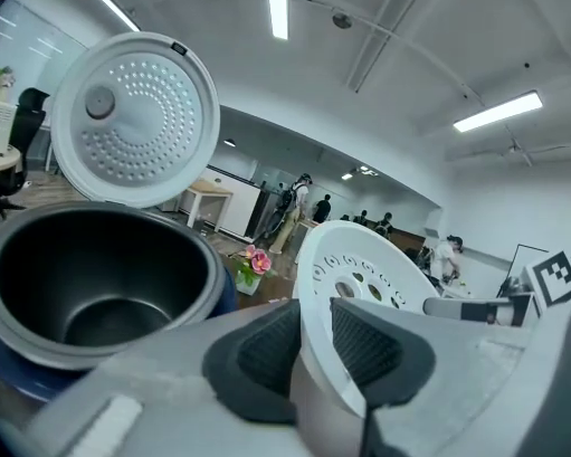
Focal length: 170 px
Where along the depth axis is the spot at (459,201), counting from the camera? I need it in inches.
85.8 in

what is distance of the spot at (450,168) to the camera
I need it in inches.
90.7 in

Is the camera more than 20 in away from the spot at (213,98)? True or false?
False

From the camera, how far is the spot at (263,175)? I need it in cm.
518.7 cm

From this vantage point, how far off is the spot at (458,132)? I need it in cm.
166.2 cm

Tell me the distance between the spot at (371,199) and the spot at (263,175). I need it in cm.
352.1 cm

